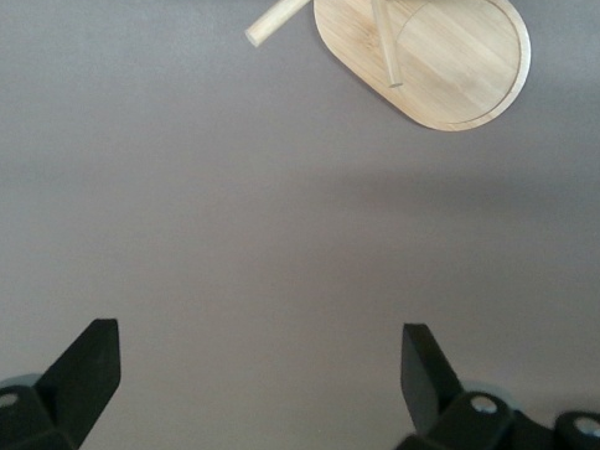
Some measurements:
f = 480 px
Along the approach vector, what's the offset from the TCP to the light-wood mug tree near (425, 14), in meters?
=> Along where the gripper points, the separation between its tips and the light-wood mug tree near (425, 14) is 0.302 m.
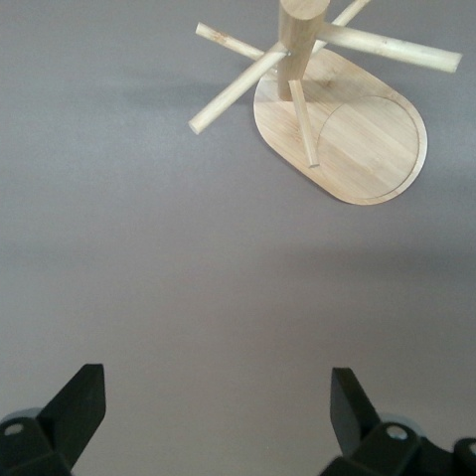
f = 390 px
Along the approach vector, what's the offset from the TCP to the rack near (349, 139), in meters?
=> Along where the gripper points, the separation between its tips and the rack near (349, 139) is 0.311 m.
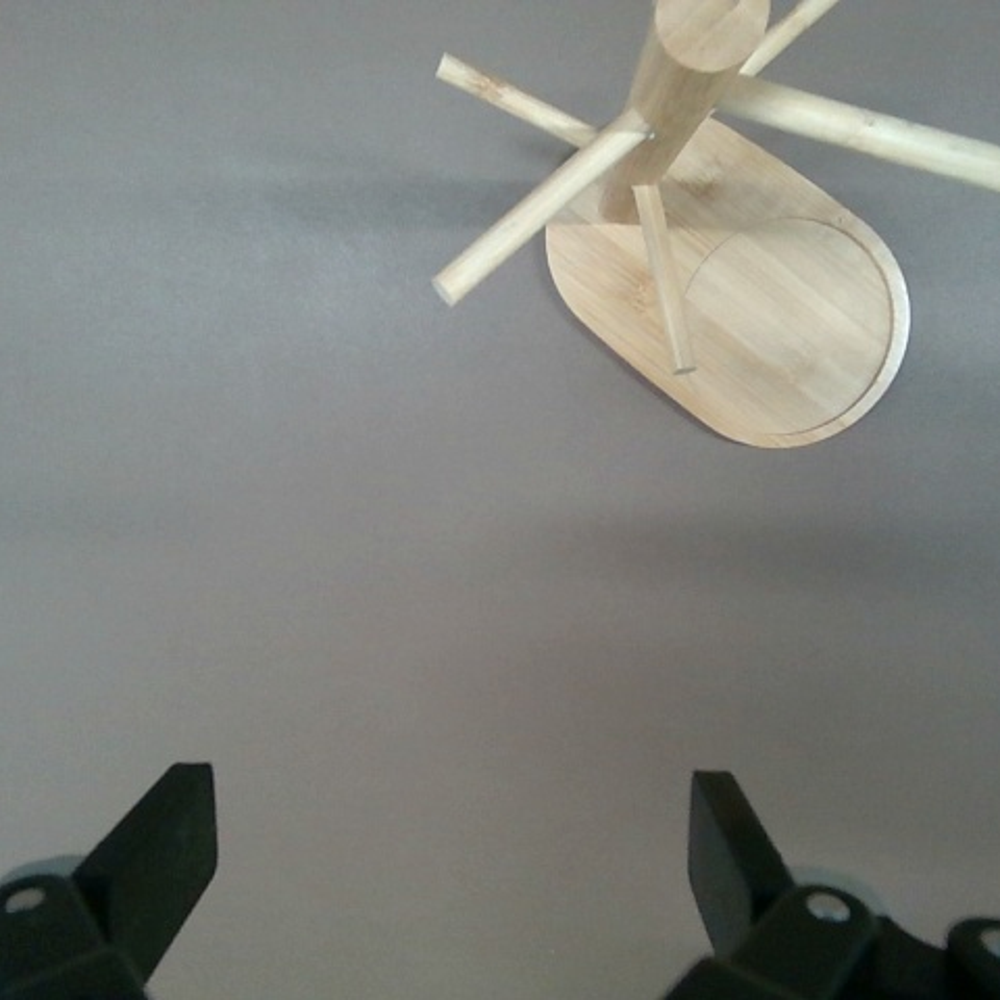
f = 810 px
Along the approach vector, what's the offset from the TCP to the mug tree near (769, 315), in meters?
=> Along where the gripper points, the separation between its tips and the mug tree near (769, 315) is 0.305 m.
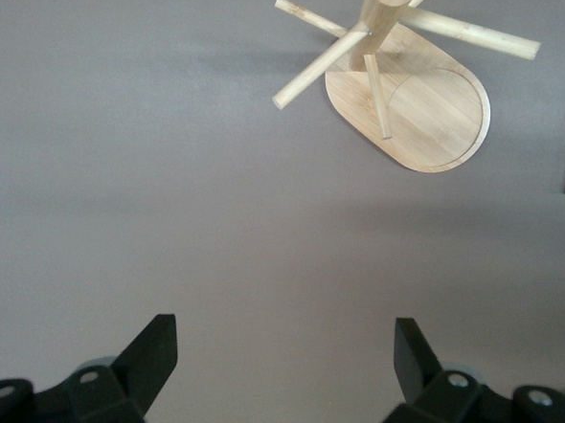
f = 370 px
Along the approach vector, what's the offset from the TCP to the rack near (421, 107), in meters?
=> Along where the gripper points, the separation between its tips and the rack near (421, 107) is 0.311 m.
